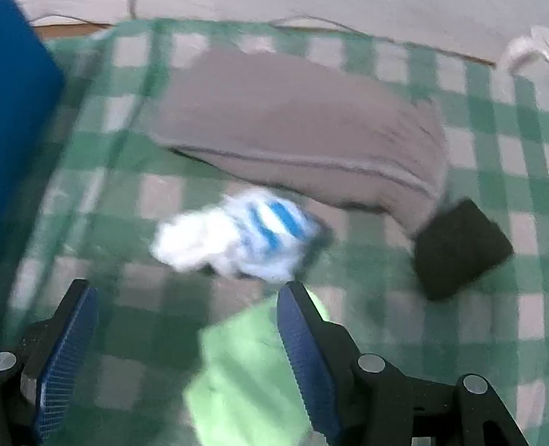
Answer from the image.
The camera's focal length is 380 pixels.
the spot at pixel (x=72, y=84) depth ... 27.5 cm
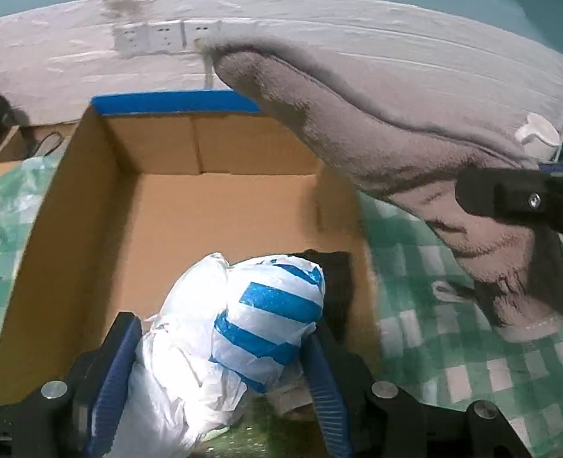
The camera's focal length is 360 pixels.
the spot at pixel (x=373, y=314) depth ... 19.4 cm
